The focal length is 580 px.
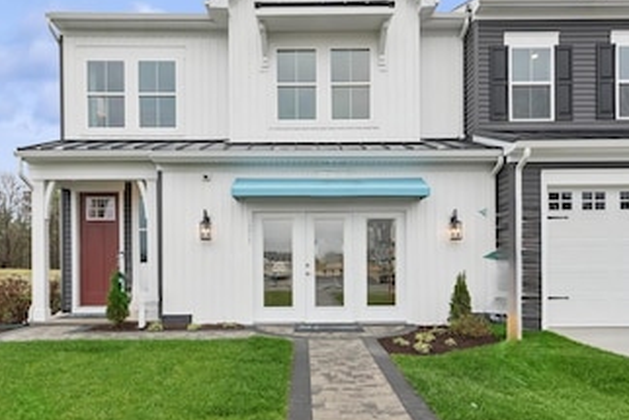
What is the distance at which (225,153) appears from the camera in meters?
11.8

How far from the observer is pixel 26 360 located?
801 cm

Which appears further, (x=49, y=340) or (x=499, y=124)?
(x=499, y=124)

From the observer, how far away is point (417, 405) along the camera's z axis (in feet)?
19.6

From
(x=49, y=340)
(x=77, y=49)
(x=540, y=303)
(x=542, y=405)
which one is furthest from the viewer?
(x=77, y=49)

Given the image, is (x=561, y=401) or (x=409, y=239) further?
(x=409, y=239)

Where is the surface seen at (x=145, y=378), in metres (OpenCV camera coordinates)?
(-2.09, 2.09, 6.91)

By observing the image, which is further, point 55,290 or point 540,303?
point 55,290

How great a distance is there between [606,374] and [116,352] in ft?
23.1

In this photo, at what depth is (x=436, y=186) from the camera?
1202 cm

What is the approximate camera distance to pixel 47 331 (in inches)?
437

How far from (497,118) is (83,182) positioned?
9.52m

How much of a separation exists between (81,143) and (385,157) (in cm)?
699

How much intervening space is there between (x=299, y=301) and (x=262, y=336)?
2056 mm

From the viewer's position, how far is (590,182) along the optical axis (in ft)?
38.6

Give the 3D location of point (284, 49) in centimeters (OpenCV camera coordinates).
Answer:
(-70, -359, 1374)

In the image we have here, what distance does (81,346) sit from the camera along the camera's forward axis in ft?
29.9

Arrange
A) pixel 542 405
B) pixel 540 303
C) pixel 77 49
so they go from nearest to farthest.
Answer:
pixel 542 405 < pixel 540 303 < pixel 77 49

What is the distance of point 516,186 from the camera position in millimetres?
11045

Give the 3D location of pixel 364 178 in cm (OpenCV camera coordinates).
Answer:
(102, -59, 1192)

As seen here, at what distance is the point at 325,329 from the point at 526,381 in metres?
4.65

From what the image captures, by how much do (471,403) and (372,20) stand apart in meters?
9.55

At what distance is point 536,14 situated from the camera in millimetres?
13766
